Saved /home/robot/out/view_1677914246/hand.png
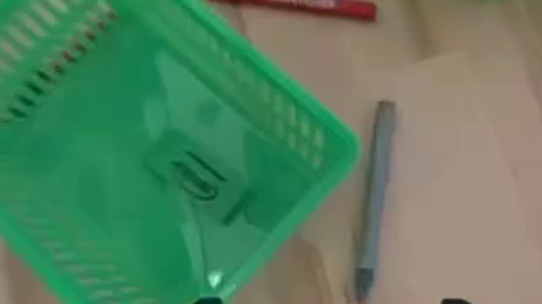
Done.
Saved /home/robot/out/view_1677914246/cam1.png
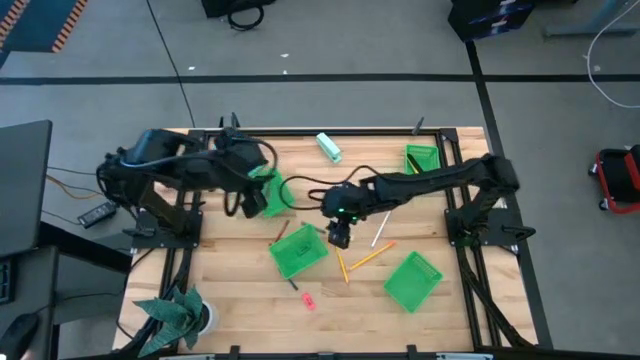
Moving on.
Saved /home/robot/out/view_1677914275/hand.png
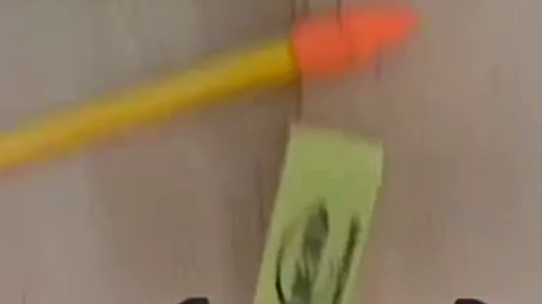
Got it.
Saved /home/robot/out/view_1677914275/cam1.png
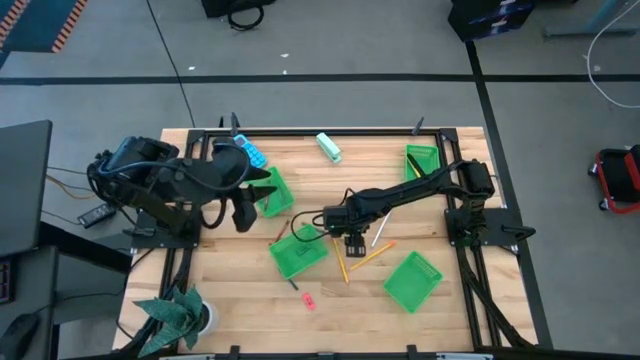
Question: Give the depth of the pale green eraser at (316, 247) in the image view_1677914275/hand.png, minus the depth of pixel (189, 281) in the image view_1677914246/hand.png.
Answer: -0.132 m

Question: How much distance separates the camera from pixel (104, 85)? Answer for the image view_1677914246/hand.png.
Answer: about 0.285 m

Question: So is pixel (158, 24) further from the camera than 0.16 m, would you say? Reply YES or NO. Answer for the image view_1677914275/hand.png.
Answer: NO

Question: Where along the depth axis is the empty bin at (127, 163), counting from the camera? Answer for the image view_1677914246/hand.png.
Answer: about 0.274 m

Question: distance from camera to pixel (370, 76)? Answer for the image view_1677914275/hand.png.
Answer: about 0.124 m

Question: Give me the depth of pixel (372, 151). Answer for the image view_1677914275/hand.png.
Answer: about 0.124 m

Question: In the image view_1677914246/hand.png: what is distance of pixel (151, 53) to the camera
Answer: about 0.285 m

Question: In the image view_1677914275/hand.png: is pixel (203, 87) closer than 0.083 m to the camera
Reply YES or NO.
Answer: NO

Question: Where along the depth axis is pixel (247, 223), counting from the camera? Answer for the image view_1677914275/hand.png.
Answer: about 0.128 m

